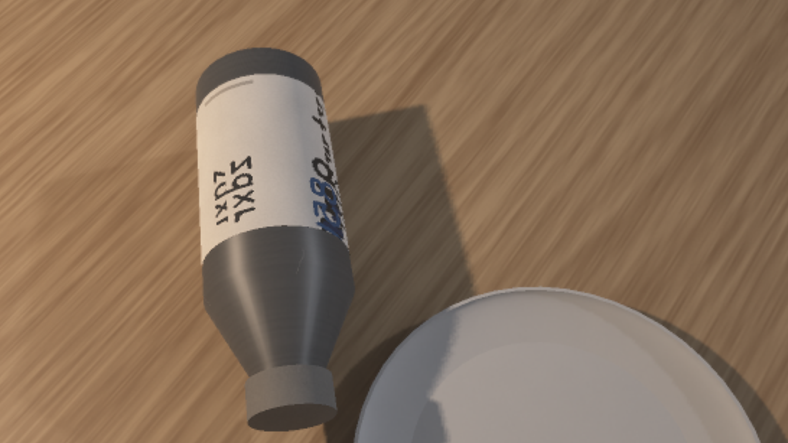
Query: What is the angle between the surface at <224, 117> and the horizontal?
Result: approximately 23°
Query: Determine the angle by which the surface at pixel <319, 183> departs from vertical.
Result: approximately 38°
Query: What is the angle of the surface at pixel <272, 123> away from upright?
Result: approximately 74°
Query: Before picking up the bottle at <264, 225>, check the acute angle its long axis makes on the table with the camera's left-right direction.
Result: approximately 80°
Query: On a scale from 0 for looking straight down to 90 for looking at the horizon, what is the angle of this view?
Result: approximately 31°
